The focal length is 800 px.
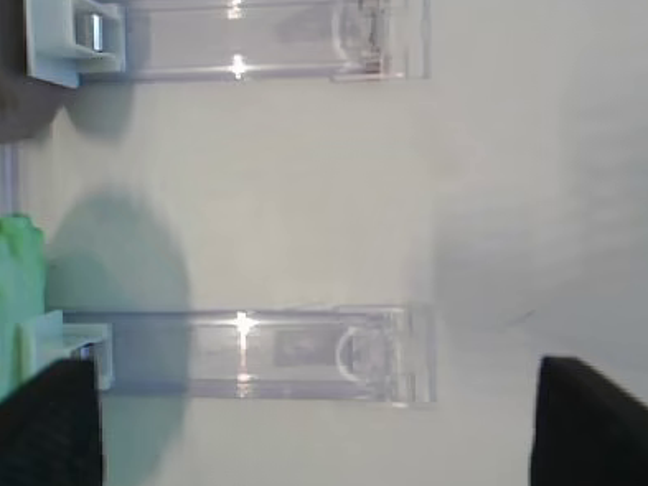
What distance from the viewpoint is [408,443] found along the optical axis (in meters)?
0.31

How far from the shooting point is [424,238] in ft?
1.00

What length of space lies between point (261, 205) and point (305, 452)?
0.324 ft

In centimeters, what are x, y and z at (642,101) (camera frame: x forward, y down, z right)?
(29.3, -5.1, 11.5)

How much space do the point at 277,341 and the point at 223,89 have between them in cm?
10.1

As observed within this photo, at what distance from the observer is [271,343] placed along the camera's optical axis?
31.6 centimetres

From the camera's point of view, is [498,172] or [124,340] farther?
[124,340]

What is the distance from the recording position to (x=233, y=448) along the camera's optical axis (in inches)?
12.61

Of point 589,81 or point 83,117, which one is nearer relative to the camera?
point 589,81

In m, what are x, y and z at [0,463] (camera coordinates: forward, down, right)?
(0.088, 0.024, -0.035)

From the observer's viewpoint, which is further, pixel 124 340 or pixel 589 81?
pixel 124 340

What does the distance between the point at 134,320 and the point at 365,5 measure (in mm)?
153

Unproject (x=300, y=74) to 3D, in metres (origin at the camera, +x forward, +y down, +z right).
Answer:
(0.310, -0.065, -0.009)

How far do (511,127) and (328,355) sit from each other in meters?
0.11

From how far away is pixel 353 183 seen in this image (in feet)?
1.01

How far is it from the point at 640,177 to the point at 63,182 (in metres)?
0.22

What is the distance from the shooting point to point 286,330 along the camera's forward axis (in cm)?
31.5

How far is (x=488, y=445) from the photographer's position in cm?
30.6

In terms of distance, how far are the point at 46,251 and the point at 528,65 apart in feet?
0.67

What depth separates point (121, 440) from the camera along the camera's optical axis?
0.33 m

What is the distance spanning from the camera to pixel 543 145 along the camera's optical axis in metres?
0.30
